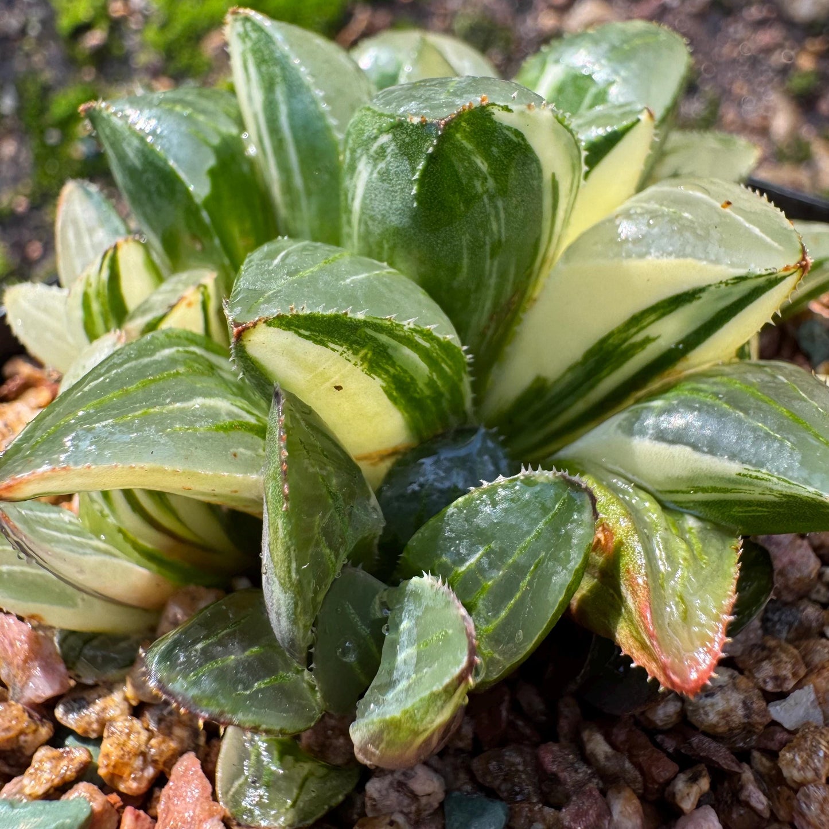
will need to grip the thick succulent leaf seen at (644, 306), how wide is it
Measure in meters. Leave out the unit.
0.016
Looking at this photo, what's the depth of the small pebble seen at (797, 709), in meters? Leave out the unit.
0.135
